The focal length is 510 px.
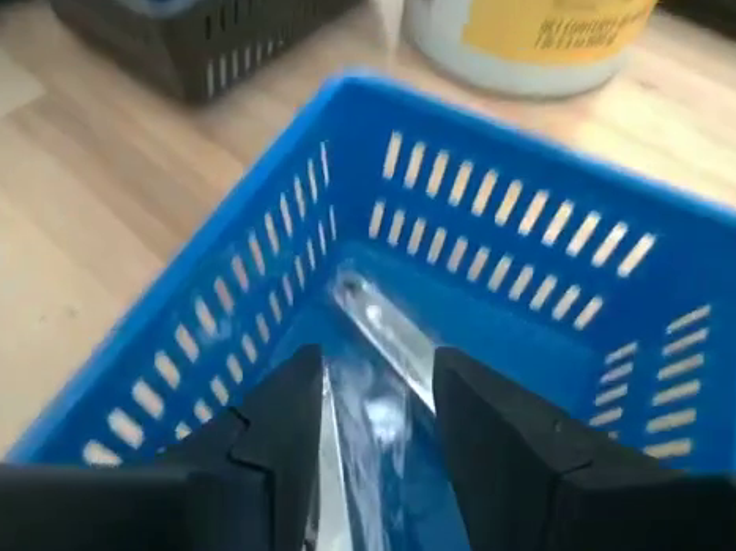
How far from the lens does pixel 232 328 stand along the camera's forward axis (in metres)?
0.123

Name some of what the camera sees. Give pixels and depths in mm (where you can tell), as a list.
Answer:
- clear-wrapped toiletry [368,331]
- blue basket [550,241]: 147 mm

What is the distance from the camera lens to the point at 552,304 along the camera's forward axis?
15.8 cm

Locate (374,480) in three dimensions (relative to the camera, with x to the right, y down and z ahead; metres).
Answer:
(0.001, 0.052, 0.130)

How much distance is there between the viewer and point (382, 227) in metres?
0.164

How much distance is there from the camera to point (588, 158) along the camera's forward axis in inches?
5.00

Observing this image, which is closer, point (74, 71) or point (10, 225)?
point (10, 225)

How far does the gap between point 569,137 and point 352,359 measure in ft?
0.457

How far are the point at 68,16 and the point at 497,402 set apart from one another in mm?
228

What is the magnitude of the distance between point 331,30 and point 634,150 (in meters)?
0.145

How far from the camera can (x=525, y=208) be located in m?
0.141

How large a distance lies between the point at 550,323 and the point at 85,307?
146mm

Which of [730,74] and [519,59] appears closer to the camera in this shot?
[519,59]

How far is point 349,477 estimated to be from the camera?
0.128 metres

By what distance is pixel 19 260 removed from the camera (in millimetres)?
163

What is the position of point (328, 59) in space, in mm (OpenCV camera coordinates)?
(-18, -98, 231)

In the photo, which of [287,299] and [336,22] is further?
[336,22]

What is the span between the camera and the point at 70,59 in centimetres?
21.6
